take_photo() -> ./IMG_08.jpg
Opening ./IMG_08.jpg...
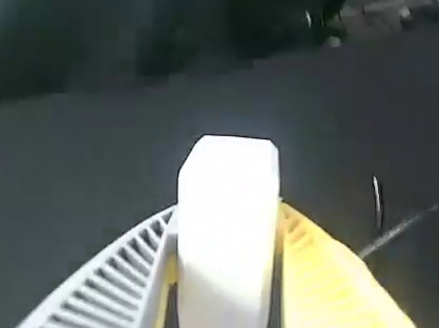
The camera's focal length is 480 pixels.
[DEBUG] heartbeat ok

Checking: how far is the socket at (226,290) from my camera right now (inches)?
Around 4.5in.
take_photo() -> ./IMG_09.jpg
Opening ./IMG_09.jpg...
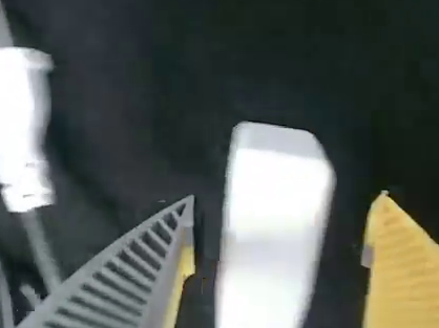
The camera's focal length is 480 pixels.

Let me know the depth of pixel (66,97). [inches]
Around 5.0in.
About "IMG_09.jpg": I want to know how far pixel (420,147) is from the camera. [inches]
Around 4.9in.
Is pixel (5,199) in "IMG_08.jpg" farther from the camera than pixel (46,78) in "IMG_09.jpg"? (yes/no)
Yes.
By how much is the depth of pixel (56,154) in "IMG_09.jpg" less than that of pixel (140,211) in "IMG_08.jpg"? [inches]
10.5in.
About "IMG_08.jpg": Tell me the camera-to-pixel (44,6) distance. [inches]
Around 18.3in.
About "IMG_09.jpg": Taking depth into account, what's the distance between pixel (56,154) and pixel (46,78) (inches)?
Around 0.8in.
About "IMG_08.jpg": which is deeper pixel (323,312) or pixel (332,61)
Pixel (332,61).
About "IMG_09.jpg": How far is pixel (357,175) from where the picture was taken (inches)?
Around 5.0in.
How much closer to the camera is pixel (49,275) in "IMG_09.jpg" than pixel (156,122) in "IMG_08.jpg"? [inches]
12.3in.
